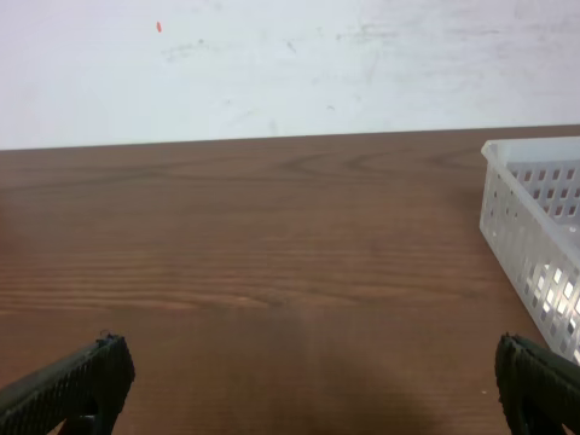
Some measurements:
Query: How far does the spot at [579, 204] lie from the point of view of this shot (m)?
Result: 0.371
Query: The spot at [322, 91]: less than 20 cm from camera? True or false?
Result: false
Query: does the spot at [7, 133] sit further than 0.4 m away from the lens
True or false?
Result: true
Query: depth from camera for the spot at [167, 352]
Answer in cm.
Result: 29.8
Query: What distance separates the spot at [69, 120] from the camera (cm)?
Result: 60.9
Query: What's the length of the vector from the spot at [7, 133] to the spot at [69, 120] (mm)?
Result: 107
